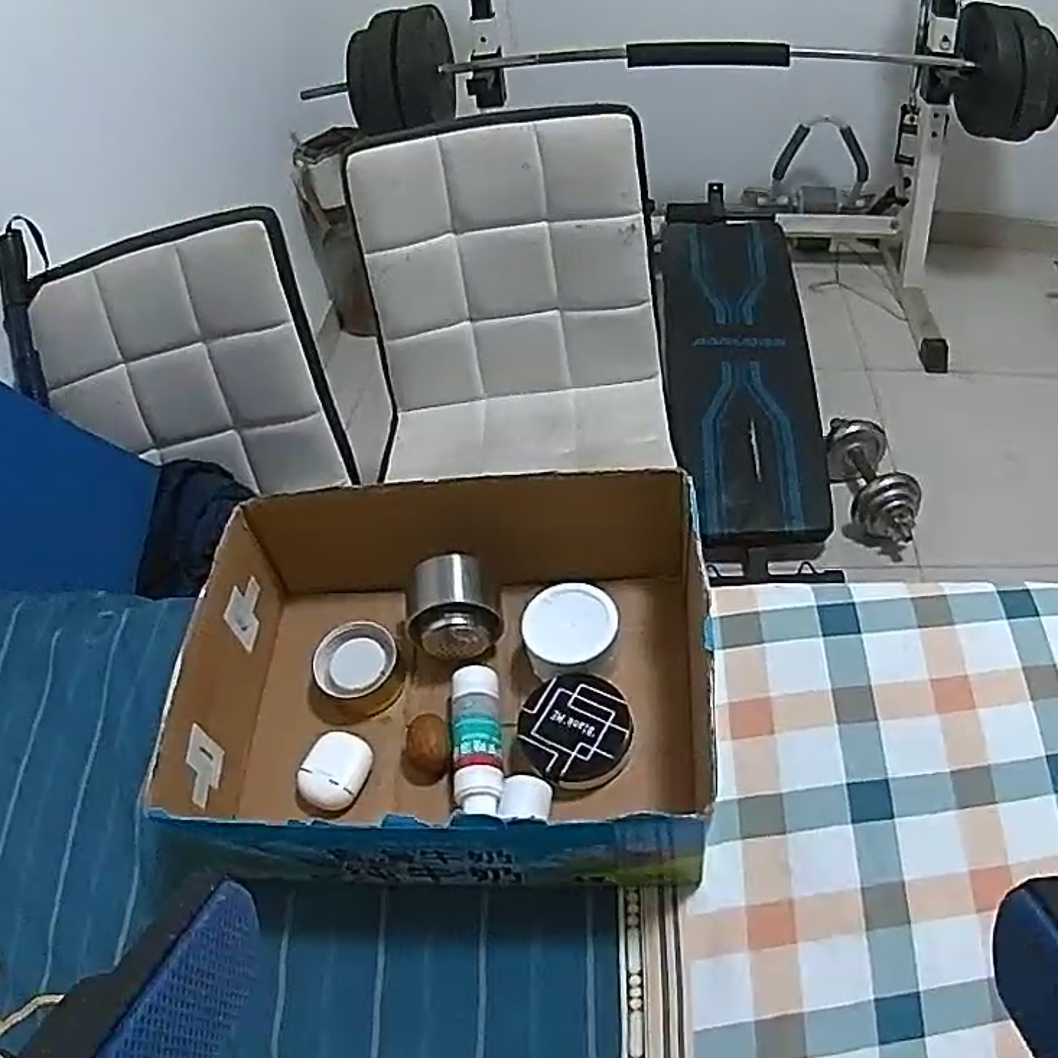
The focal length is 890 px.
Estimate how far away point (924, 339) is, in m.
1.86
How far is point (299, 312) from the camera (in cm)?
99.1
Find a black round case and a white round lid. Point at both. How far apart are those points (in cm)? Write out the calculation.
Black round case: pixel (578, 726), depth ≈ 56.0 cm
White round lid: pixel (569, 627), depth ≈ 59.6 cm
Gap across the image ≈ 6.3 cm
Depth gap = 59.6 - 56.0 = 3.6 cm
Distance = √(gap across the image² + depth gap²) = √(6.3² + 3.6²) = 7.3 cm
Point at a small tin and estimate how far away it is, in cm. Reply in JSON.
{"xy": [357, 660], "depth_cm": 60.8}
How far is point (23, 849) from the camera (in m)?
0.54
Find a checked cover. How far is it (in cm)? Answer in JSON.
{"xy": [905, 804], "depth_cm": 54.3}
